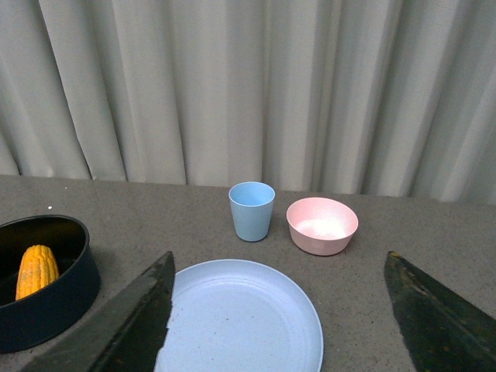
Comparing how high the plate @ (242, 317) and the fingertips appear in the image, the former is lower.
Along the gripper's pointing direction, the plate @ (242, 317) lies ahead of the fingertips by 0.19 meters.
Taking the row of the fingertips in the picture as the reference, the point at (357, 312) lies below it.
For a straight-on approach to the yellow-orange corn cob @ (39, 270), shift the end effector 0.30 meters left and 0.24 meters down.
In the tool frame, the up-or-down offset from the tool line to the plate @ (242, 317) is 0.27 meters down.
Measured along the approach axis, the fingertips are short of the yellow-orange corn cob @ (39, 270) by 0.23 meters.
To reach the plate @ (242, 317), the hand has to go left.
